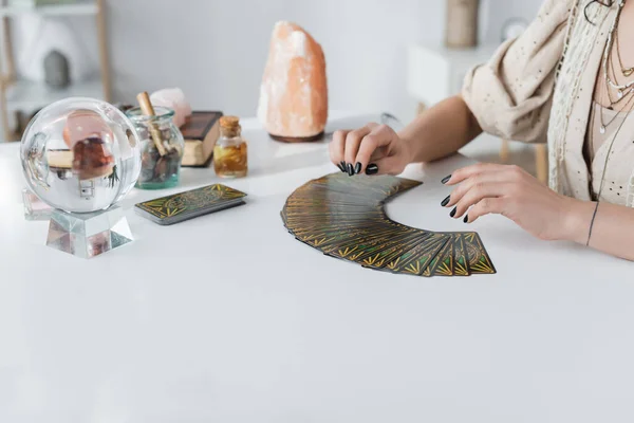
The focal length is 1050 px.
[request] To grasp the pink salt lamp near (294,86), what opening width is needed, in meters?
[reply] 0.1 m
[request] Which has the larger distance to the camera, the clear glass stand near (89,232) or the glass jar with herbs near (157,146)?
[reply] the glass jar with herbs
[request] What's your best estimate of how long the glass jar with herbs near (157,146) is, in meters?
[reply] 0.1 m
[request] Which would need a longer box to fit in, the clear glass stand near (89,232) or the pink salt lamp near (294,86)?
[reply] the pink salt lamp
